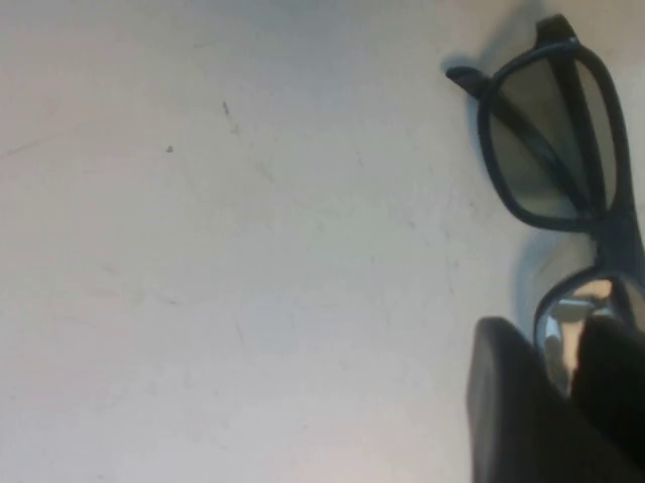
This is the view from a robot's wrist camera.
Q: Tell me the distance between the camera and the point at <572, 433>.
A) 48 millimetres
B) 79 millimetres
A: B) 79 millimetres
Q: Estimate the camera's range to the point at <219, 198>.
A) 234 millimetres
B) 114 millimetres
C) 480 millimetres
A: A) 234 millimetres
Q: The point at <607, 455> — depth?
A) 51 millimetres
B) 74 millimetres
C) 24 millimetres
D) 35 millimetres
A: B) 74 millimetres
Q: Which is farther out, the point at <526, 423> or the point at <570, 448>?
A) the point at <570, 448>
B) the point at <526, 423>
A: B) the point at <526, 423>
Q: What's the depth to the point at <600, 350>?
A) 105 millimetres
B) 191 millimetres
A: A) 105 millimetres
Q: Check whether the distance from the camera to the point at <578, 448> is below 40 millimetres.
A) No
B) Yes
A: A) No
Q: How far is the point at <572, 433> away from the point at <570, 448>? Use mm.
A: 3 millimetres
